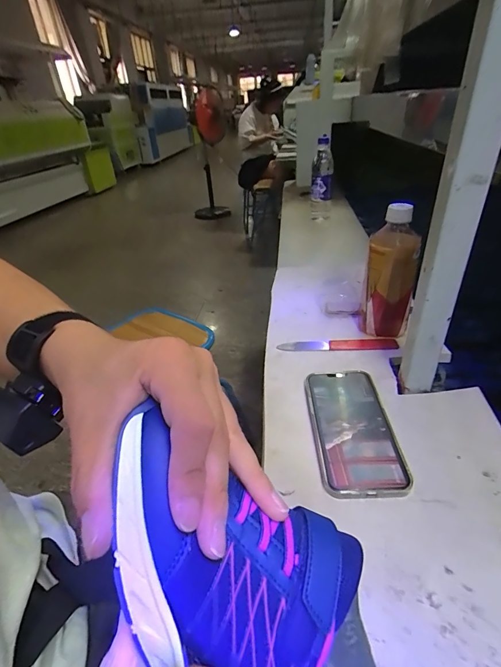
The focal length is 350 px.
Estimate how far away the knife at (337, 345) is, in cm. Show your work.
Opposite edges: (276, 348), (397, 343)
Actual size parallel to the image plane ~ 17.6 cm
Apparent size = sqrt((397 - 276)**2 + (348 - 343)**2) = 121 px
Distance = focal length * actual size / apparent size = 350 * 17.6 / 121 = 50.9 cm
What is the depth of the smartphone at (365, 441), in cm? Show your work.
Opposite edges: (345, 371), (370, 497)
Actual size parallel to the image plane ~ 14.0 cm
Apparent size = sqrt((370 - 345)**2 + (497 - 371)**2) = 128 px
Distance = focal length * actual size / apparent size = 350 * 14.0 / 128 = 38.3 cm
